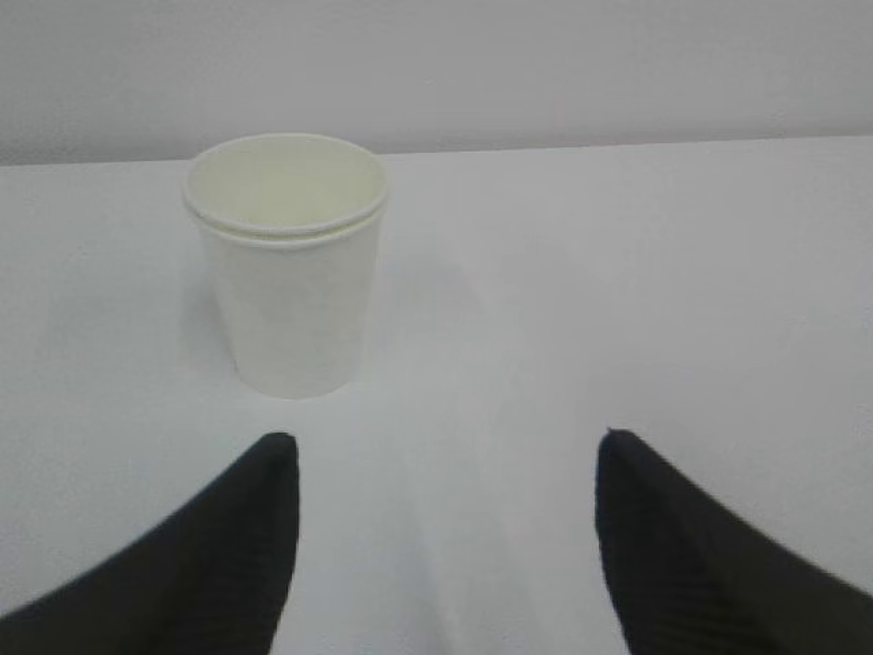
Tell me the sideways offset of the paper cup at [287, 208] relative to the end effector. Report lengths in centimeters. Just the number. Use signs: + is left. +6.2
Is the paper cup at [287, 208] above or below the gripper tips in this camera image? above
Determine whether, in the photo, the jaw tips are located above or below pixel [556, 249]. below
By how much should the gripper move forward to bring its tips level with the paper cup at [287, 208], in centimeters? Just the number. 16.0
